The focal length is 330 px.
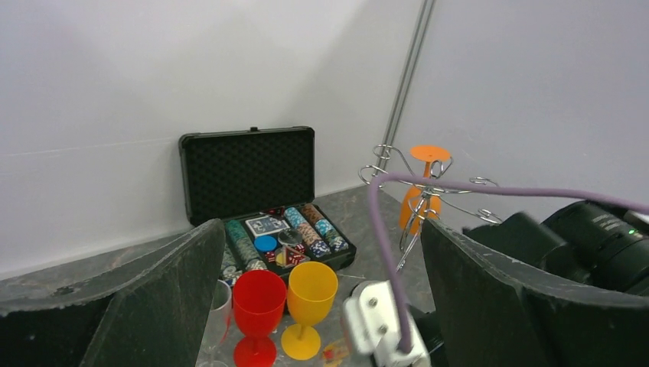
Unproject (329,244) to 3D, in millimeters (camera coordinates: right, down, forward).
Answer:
(-1, 142, 788)

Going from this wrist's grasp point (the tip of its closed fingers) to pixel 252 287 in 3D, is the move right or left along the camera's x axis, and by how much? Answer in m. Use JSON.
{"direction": "left", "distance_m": 0.123}

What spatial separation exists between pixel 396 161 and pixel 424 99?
9.24 inches

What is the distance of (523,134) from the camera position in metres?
0.815

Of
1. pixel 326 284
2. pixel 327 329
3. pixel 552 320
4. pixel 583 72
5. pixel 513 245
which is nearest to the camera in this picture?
pixel 552 320

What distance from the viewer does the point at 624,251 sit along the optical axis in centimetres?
22.5

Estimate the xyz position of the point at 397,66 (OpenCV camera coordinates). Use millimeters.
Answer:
(209, -363, 1017)

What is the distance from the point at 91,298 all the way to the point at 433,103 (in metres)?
1.037

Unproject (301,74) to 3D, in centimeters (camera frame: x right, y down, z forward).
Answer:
(-7.0, -27.7, 83.1)

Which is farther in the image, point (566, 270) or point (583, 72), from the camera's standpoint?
point (583, 72)

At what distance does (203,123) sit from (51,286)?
43.0 cm

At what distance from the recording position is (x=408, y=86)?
41.38 inches

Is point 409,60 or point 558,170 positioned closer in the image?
point 558,170

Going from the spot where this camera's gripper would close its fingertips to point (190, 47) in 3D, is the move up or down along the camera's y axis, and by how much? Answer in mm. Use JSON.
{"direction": "up", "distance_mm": 292}

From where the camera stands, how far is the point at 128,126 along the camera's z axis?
652 millimetres

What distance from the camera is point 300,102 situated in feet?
2.855

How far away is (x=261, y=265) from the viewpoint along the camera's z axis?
0.674 metres

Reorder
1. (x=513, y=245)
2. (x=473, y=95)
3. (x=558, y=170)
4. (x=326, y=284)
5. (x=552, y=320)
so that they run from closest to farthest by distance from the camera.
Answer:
(x=552, y=320), (x=513, y=245), (x=326, y=284), (x=558, y=170), (x=473, y=95)

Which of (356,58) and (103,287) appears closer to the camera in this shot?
(103,287)

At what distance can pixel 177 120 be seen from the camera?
2.308 ft

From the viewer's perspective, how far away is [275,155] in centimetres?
82.8

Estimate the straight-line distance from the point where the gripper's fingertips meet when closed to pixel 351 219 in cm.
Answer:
83.9

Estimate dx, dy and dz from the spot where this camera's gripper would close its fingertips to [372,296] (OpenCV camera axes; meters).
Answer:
(0.032, 0.060, 0.084)

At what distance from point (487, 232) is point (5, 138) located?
0.733 m

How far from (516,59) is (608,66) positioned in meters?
0.184

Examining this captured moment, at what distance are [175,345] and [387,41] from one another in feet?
3.224

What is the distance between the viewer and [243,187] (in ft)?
2.642
